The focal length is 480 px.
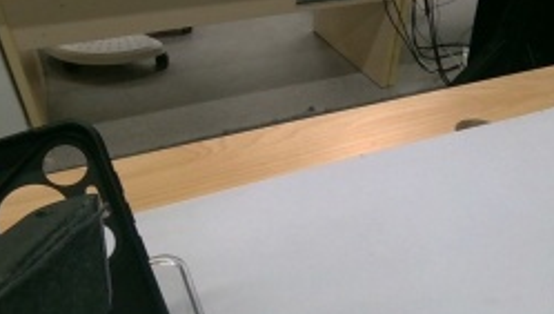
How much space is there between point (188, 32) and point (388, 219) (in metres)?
1.991

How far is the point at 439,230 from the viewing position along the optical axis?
0.331 metres

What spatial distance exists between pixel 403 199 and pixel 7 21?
47.09 inches

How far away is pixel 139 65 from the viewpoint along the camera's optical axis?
1.932m

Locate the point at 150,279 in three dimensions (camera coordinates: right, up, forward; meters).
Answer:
(-0.052, -0.050, 0.196)

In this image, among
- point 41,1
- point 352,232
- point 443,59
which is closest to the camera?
point 352,232

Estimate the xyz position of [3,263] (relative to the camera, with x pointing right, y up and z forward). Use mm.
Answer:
(-37, -15, 66)

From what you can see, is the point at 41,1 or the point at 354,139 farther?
the point at 41,1

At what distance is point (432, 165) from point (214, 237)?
0.612 feet

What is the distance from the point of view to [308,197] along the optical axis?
35.8cm

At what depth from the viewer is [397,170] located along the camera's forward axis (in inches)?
15.18

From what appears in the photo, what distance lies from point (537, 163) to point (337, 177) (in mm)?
170

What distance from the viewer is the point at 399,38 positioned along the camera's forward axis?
1.718m

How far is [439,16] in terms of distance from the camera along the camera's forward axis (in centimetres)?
174.0

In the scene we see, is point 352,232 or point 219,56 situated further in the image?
point 219,56

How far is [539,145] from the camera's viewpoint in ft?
1.362

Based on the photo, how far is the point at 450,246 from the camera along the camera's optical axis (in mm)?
320

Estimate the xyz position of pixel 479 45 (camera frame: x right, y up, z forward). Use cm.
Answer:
(62.5, 34.2, 149.4)

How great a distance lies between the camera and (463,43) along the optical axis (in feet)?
6.073

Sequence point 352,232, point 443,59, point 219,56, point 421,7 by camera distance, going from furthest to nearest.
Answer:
point 219,56, point 443,59, point 421,7, point 352,232

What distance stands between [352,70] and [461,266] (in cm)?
168.3

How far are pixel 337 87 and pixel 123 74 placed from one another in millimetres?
813

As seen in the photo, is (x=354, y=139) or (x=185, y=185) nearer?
(x=185, y=185)
